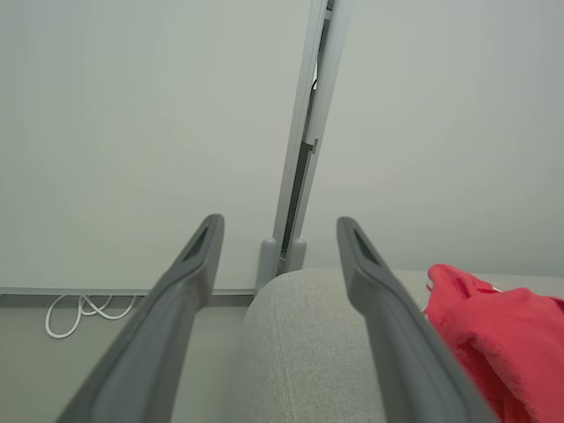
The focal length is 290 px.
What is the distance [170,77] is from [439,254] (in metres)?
0.86

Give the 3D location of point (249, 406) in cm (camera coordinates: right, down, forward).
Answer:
(-3.4, 20.8, 30.2)

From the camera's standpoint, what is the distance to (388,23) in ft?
1.84

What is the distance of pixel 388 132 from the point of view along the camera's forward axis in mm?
663

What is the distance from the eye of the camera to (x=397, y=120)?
654 millimetres

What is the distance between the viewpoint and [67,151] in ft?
1.82

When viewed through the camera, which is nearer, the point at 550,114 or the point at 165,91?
the point at 165,91

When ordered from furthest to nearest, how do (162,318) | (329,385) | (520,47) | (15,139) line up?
(520,47) > (15,139) > (329,385) > (162,318)

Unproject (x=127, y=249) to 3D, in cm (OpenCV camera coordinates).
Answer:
(-36.1, 8.9, 66.9)

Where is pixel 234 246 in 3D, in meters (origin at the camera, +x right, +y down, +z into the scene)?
(-0.120, 0.088, 0.723)

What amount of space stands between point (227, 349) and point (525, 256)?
1017 millimetres

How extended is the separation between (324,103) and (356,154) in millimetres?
142

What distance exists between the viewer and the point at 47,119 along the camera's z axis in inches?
20.66

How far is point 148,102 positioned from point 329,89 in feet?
1.19

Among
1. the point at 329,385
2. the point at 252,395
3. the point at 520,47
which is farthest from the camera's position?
the point at 520,47

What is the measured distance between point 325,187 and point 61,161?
0.56 metres

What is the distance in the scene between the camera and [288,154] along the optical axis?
0.65 m

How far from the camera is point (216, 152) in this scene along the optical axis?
0.61 metres

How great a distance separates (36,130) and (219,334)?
598 mm

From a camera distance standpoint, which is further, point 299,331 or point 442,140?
point 442,140

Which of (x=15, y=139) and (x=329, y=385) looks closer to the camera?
(x=329, y=385)

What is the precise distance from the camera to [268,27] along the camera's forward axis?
0.53 metres

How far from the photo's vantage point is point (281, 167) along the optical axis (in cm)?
65.6
